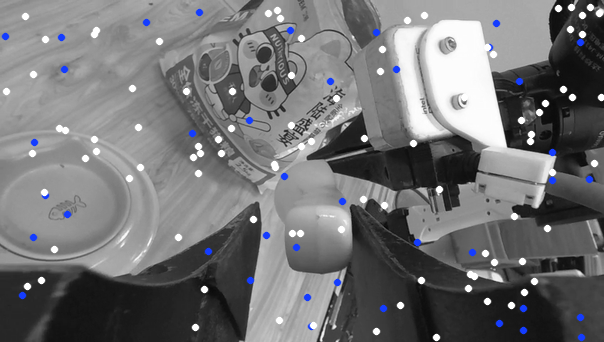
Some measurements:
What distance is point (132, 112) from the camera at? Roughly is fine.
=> 46 centimetres.
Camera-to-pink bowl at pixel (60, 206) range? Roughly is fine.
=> 35 centimetres.
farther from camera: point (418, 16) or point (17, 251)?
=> Point (418, 16).
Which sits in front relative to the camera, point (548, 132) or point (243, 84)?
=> Point (548, 132).
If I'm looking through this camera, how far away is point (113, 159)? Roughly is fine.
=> 38 centimetres.
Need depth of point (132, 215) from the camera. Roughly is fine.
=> 37 centimetres.
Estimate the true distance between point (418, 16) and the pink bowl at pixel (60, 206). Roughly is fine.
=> 69 centimetres.
